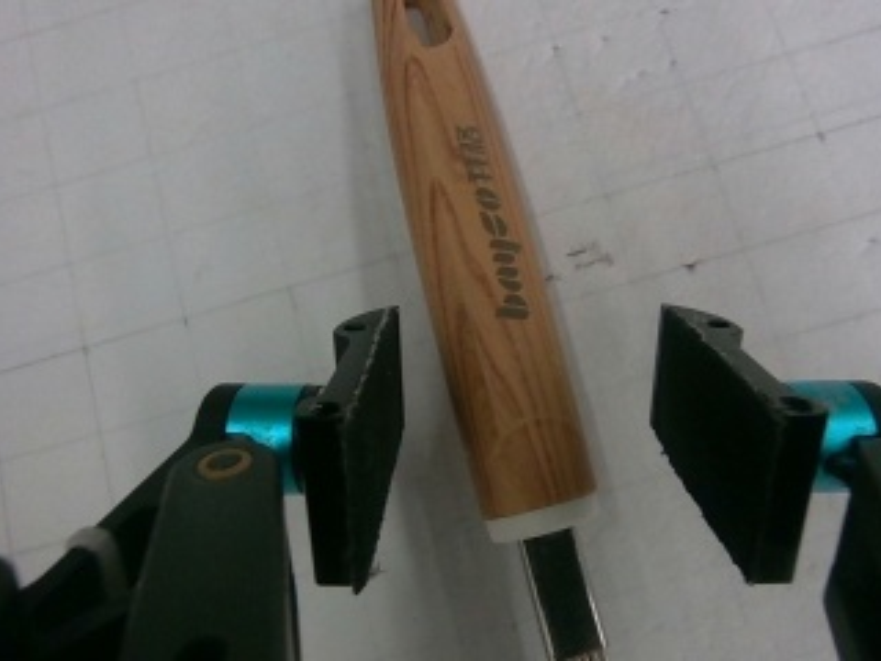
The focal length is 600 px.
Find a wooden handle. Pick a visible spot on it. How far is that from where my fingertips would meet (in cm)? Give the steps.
Where the fingertips would meet: at (515, 364), depth ≈ 11.2 cm
Wooden handle: at (499, 340), depth ≈ 10.0 cm
Ahead = object depth - fingertip depth = 10.0 - 11.2 = -1.2 cm
Right of the fingertips ≈ -0.4 cm
Down from the fingertips ≈ -0.5 cm
Total distance = √(ahead² + right² + down²) = √((-1.2)² + (-0.4)² + (-0.5)²) = 1.4 cm
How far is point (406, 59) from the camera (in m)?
0.116
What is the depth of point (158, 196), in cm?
13.4
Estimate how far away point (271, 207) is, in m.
0.132
